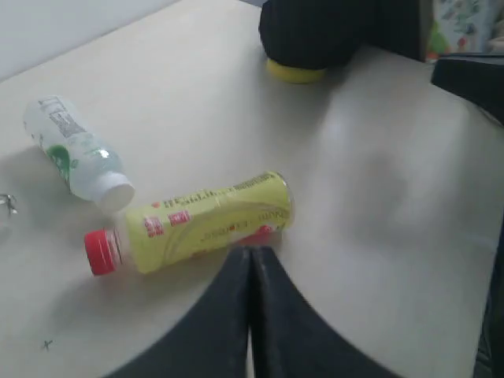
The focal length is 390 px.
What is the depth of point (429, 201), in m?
0.47
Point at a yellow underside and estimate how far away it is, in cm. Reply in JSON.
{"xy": [296, 74], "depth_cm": 62.6}
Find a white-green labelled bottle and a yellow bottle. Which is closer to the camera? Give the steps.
White-green labelled bottle: pixel (75, 153), depth: about 41.0 cm
Yellow bottle: pixel (205, 221), depth: about 36.4 cm
Comparison: 36.4 < 41.0
Answer: yellow bottle
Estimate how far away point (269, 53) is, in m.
0.59
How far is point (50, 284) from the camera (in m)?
0.37
